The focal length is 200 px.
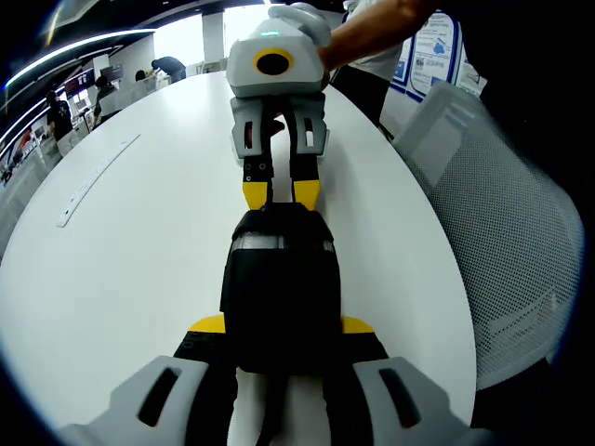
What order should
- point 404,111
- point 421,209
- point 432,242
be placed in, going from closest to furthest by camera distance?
point 432,242 → point 421,209 → point 404,111

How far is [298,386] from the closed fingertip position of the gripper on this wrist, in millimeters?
51

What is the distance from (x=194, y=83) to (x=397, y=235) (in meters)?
1.284

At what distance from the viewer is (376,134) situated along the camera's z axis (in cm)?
35.3

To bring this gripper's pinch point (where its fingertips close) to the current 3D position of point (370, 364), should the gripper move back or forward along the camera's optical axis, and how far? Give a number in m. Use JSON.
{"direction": "back", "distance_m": 0.061}

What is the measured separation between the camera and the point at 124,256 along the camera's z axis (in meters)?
0.146

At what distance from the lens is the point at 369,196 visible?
21.9 centimetres

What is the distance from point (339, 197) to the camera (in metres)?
0.214

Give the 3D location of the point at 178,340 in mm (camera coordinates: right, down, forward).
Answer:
(-82, 84, 110)

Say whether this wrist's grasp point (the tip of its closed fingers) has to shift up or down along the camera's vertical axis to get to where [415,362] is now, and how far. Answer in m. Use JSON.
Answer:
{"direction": "down", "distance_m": 0.051}

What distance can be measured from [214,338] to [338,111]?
52.7 centimetres

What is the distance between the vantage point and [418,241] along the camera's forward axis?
18.1cm

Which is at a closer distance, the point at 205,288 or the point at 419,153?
the point at 205,288

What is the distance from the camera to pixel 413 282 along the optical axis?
5.96 inches

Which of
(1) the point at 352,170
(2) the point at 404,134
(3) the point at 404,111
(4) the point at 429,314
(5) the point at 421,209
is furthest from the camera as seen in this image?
(3) the point at 404,111

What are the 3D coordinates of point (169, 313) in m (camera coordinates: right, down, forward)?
(-0.094, 0.068, 0.122)

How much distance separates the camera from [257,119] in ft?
0.482

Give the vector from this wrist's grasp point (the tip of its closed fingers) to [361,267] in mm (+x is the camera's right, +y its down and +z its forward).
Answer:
(59, -23, 45)

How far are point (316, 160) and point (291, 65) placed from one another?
0.080 metres

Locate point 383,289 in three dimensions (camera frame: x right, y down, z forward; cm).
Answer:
(8.0, 5.3, 14.7)

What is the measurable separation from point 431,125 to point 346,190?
10.70 inches

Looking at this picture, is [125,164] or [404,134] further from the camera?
[404,134]

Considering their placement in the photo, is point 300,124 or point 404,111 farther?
point 404,111

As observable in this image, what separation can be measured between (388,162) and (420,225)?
13.2 centimetres

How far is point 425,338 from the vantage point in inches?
4.58

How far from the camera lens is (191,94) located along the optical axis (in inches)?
23.42

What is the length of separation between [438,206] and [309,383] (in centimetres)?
35.7
